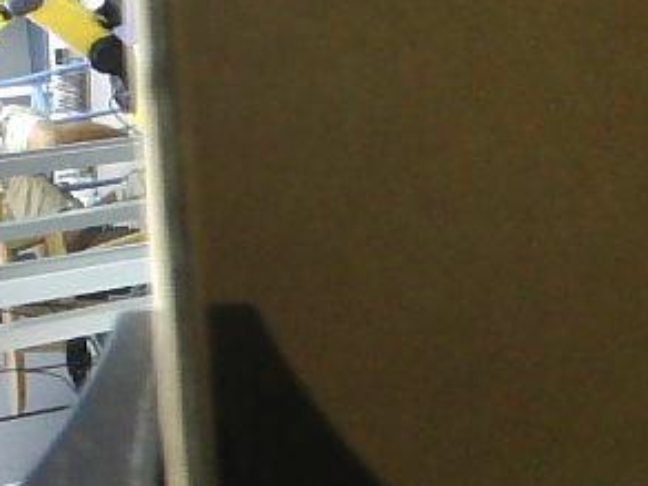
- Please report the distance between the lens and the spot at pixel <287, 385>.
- 10.0 centimeters
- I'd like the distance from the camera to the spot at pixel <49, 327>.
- 211.6 centimeters
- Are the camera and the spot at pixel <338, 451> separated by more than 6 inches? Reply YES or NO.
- NO
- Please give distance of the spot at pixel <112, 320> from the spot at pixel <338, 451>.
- 213.5 centimeters
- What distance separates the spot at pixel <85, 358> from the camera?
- 256.3 centimeters
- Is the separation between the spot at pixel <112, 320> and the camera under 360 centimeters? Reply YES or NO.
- YES
